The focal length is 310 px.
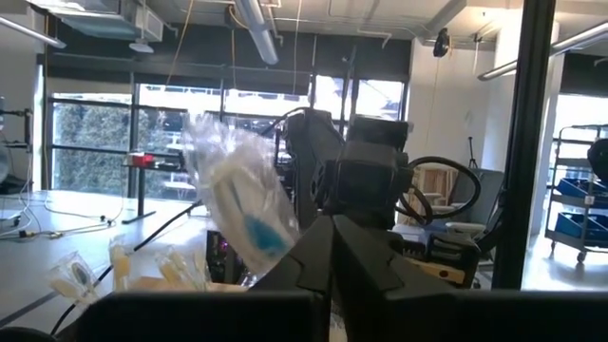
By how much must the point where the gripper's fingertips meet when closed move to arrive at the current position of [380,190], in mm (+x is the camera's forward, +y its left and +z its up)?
(145, -52, 5)

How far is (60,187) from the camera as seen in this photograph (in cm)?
461.9

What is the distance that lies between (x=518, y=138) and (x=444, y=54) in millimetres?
4650

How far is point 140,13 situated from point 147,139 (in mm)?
1731

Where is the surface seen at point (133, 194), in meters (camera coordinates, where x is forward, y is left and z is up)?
(4.619, 2.606, -0.308)

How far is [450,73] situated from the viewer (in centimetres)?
458.0

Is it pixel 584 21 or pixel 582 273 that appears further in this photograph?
pixel 584 21

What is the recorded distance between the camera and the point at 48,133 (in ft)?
15.136

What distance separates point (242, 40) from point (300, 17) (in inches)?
36.60

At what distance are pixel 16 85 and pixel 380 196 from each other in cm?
593.8

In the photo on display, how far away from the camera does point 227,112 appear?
4.629 m

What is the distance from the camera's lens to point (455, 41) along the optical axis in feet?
14.995

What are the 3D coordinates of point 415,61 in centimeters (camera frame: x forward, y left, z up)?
(461.2, -165.1, 169.7)

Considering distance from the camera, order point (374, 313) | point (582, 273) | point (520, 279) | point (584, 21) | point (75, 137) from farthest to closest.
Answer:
point (75, 137) → point (584, 21) → point (582, 273) → point (520, 279) → point (374, 313)

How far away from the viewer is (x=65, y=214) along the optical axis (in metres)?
3.944

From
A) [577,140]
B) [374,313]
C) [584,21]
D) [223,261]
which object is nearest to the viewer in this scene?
[374,313]

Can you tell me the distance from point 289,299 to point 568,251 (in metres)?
5.257

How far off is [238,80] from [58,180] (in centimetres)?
313.3

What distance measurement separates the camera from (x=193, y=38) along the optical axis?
15.048 feet

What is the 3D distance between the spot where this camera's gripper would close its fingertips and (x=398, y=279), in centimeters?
4.9

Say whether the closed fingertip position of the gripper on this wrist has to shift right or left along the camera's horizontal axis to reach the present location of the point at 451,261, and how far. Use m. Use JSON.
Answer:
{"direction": "right", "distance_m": 0.102}

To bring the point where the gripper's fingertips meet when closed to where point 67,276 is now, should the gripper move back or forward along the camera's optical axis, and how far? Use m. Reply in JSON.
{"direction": "forward", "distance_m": 0.269}

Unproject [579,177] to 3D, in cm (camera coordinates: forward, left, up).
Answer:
(386.7, -348.4, -4.2)

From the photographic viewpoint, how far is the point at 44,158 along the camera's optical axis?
463.4cm

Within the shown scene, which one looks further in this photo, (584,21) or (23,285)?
(584,21)

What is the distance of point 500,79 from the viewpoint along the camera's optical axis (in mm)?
4375

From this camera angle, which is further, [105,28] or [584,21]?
[105,28]
